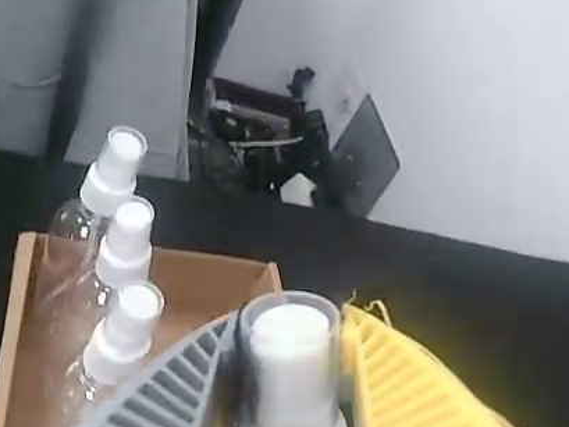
The estimated depth of the point at (391, 404) from the camera is 4.1 in.
The estimated depth of the point at (349, 77) from the camera is 60.4 in.
The estimated depth of the point at (402, 181) from the camera is 50.8 in.
The estimated depth of the point at (561, 242) from the camera is 35.0 in.
